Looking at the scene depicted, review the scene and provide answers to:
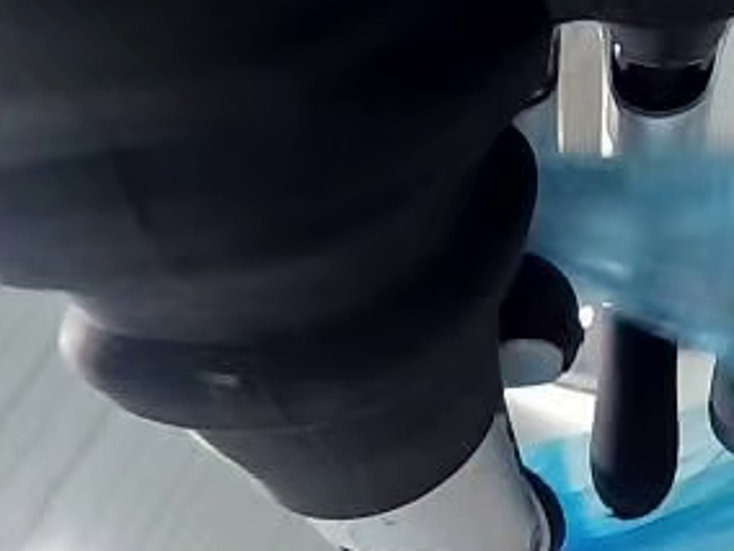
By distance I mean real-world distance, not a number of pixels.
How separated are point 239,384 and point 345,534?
0.170ft

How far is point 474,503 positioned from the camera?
0.386ft

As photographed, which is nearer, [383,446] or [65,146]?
[65,146]

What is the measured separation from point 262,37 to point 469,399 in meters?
0.053

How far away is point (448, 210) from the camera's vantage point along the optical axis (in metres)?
0.073

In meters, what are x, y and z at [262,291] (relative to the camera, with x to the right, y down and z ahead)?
(-0.009, 0.002, 0.073)

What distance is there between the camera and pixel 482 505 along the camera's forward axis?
120 mm

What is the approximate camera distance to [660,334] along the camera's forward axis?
121 millimetres

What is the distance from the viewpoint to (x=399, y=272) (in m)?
0.076

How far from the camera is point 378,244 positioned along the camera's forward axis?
71 millimetres

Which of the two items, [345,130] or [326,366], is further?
[326,366]

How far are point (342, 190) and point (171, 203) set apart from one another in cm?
1.3

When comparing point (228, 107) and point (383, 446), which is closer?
point (228, 107)

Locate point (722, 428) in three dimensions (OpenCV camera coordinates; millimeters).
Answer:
(81, 34, 164)

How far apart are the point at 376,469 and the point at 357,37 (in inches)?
2.39

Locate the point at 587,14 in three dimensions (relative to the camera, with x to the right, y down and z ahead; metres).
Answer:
(0.023, -0.026, 0.081)

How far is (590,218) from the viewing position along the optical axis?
110mm

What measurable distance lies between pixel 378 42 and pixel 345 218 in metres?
0.014

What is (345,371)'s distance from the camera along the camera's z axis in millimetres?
83

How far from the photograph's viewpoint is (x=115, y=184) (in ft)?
0.221

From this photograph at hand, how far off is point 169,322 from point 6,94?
25mm
